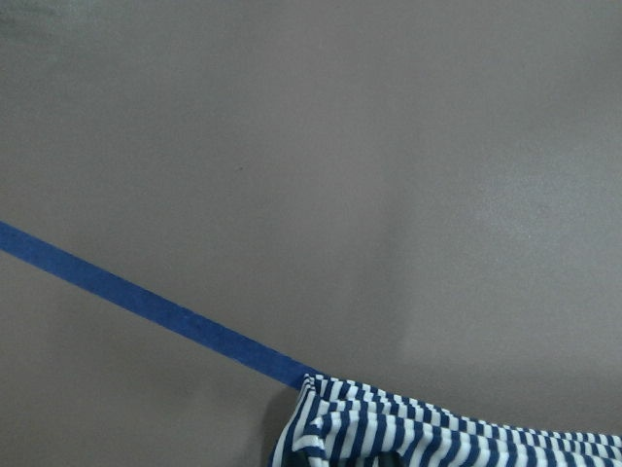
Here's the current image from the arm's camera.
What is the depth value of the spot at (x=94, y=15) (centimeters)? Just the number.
19.9
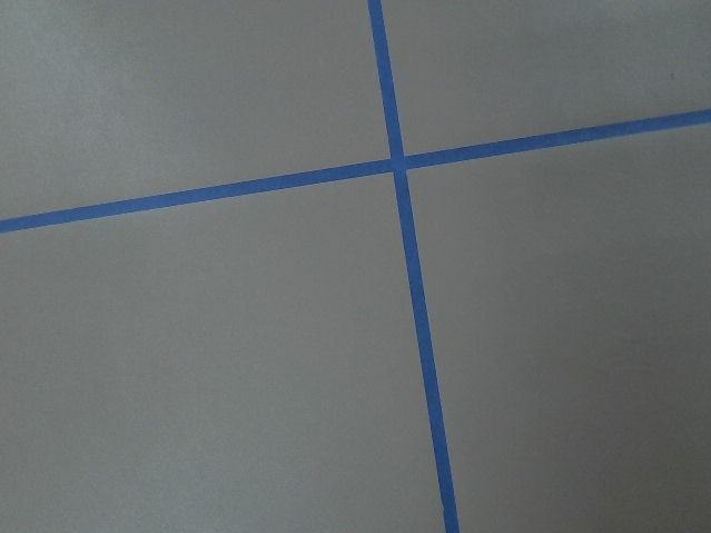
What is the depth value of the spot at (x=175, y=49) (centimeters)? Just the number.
39.7
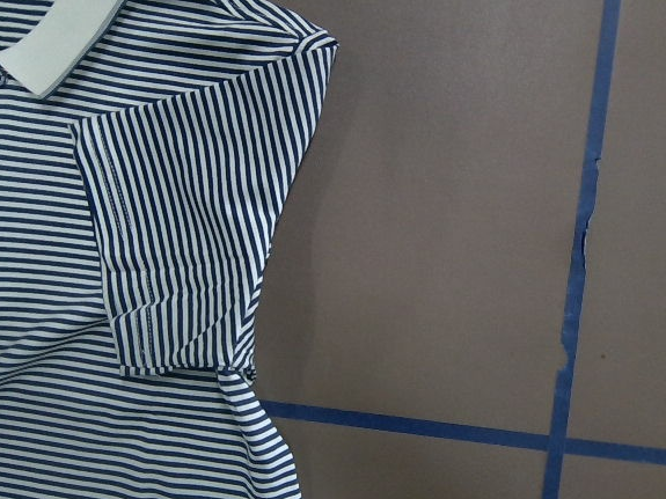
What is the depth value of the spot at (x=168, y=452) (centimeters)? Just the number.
32.8
